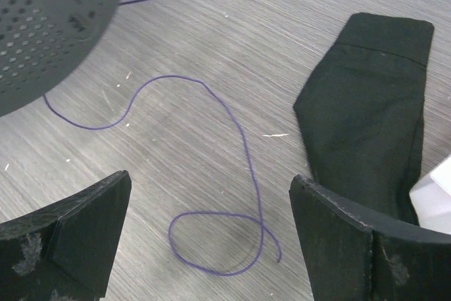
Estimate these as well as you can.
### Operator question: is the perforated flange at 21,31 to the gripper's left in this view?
Yes.

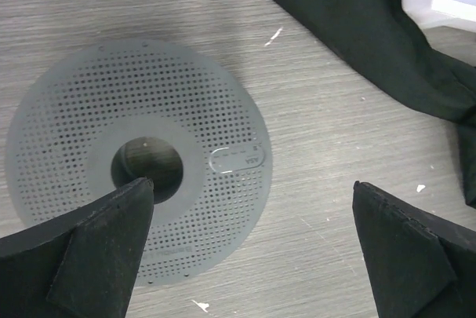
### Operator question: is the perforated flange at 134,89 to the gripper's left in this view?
Yes.

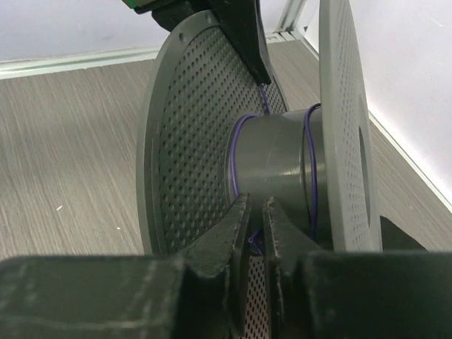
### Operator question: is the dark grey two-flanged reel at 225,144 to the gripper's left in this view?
Yes.

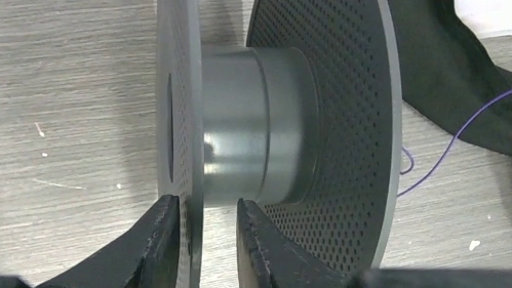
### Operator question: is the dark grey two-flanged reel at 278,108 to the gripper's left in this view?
No.

